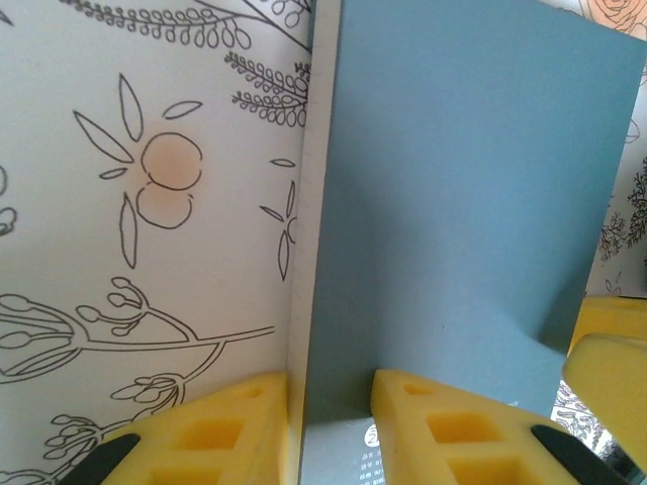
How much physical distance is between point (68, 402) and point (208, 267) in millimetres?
35

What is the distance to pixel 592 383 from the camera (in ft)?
0.320

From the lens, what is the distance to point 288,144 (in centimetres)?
8.0

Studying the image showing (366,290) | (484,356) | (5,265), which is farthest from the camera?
(484,356)

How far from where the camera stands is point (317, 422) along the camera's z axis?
88 millimetres

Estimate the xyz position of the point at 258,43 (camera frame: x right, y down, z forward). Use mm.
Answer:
(-13, -37, 72)

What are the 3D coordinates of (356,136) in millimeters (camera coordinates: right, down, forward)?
(5, -20, 73)

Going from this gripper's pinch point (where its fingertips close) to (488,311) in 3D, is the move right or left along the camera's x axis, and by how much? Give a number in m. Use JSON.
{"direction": "right", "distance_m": 0.040}

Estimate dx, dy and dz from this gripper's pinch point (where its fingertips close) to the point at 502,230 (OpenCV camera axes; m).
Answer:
(0.041, -0.037, 0.003)

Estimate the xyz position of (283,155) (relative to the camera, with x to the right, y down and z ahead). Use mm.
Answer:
(-9, -18, 80)

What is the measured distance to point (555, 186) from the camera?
0.101m

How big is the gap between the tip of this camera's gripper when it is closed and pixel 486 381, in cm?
4.7

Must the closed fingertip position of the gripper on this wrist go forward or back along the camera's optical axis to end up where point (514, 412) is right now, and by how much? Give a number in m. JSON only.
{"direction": "back", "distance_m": 0.026}

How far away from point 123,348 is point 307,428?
0.042 metres

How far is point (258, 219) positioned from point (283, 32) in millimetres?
36

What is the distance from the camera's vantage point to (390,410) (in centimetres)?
7.4

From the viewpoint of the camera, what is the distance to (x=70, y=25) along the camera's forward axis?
0.195 feet

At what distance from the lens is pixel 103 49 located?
0.062 m

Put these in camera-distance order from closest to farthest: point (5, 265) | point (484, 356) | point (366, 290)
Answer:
point (5, 265), point (366, 290), point (484, 356)

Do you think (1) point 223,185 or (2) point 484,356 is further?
(2) point 484,356

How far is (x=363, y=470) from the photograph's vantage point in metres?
0.098

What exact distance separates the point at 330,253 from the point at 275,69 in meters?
0.037

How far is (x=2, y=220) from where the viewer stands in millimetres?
61

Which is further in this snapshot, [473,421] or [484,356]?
[484,356]

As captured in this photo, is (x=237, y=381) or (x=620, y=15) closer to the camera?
(x=237, y=381)

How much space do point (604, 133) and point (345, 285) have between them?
0.271ft
